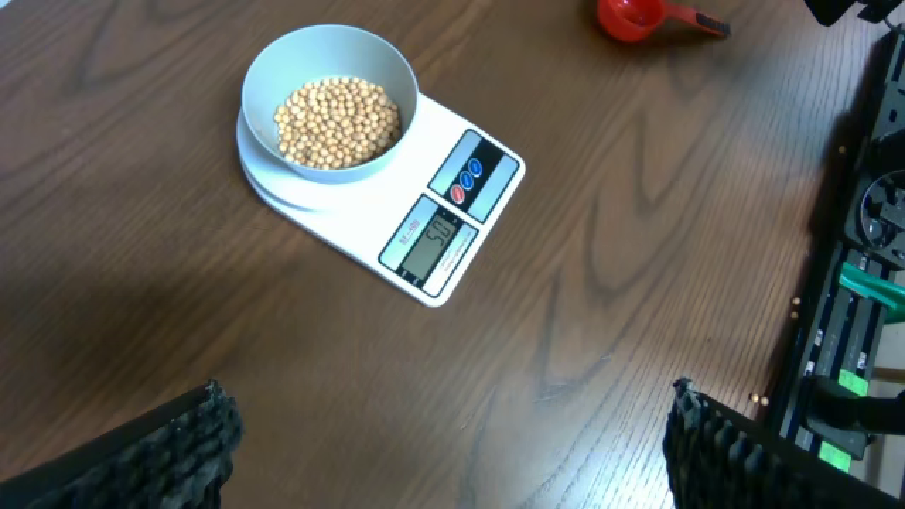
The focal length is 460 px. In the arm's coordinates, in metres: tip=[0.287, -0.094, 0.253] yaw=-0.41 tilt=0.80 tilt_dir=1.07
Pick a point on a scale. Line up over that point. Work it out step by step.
Scale: at (410, 218)
Spot straight below the gripper: (419, 415)
Gap right in the picture ≈ -0.013 m
Gap up in the picture ≈ 0.147 m
Picture right, in the arm's axes = (cos(yaw), sin(yaw)) = (cos(-0.41), sin(-0.41)) = (0.917, -0.399)
Picture up, in the arm's axes = (-sin(yaw), cos(yaw)) = (0.399, 0.917)
Move = gap right × picture right + gap up × picture up = -0.013 × (0.917, -0.399) + 0.147 × (0.399, 0.917) = (0.047, 0.140) m
New position = tip + move = (0.287, -0.094) + (0.047, 0.140) = (0.334, 0.046) m
Distance to move = √(0.047² + 0.140²) = 0.148 m
Lined up already (within 0.02 m)? 0.148 ≥ 0.02, so no
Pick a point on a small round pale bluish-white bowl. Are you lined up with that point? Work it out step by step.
Small round pale bluish-white bowl: at (321, 51)
Spot straight below the gripper: (419, 415)
Gap right in the picture ≈ -0.085 m
Gap up in the picture ≈ 0.259 m
Picture right, in the arm's axes = (cos(yaw), sin(yaw)) = (cos(-0.41), sin(-0.41)) = (0.917, -0.399)
Picture up, in the arm's axes = (-sin(yaw), cos(yaw)) = (0.399, 0.917)
Move = gap right × picture right + gap up × picture up = -0.085 × (0.917, -0.399) + 0.259 × (0.399, 0.917) = (0.025, 0.271) m
New position = tip + move = (0.287, -0.094) + (0.025, 0.271) = (0.312, 0.177) m
Distance to move = √(0.025² + 0.271²) = 0.272 m
Lined up (within 0.02 m)? 0.272 ≥ 0.02, so no
